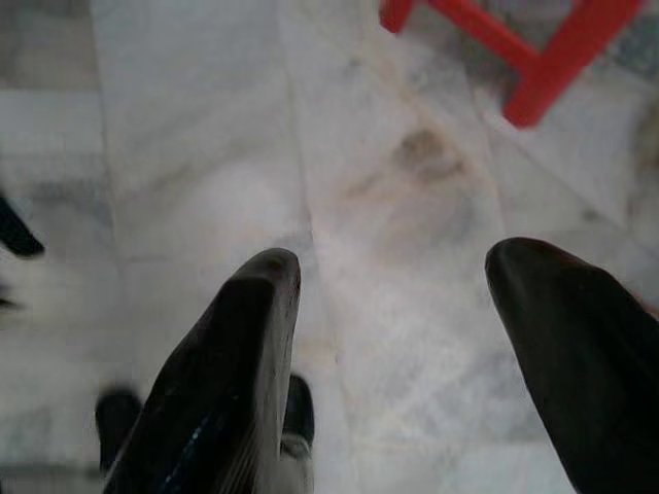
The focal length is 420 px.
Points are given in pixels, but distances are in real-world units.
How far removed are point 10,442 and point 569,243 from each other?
96.8 cm

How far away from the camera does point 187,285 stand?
26.61 inches

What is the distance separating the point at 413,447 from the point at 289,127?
1.824 feet

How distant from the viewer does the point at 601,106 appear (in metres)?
0.76

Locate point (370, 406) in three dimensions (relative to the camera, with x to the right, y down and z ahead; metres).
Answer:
(0.062, 0.262, 0.664)

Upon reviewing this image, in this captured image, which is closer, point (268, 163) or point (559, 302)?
point (559, 302)

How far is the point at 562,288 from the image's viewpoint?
0.234 feet

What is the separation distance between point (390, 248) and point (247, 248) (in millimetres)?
234

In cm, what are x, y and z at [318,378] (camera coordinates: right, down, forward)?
(-2.0, 21.8, 66.5)

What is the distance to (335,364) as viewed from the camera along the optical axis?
66.8 centimetres

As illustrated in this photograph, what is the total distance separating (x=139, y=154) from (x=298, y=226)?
293 mm

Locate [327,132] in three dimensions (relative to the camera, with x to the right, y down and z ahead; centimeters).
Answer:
(-0.5, -18.3, 69.5)

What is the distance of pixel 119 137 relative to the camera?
0.71 m

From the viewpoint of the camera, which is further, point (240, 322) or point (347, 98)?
point (347, 98)

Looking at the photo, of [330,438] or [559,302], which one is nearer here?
[559,302]

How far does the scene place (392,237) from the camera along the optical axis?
68.7cm

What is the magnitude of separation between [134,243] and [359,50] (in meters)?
0.49

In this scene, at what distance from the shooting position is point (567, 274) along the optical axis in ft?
0.24

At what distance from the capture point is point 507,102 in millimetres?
709

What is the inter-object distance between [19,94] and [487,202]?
875 millimetres

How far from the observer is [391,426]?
66.2cm
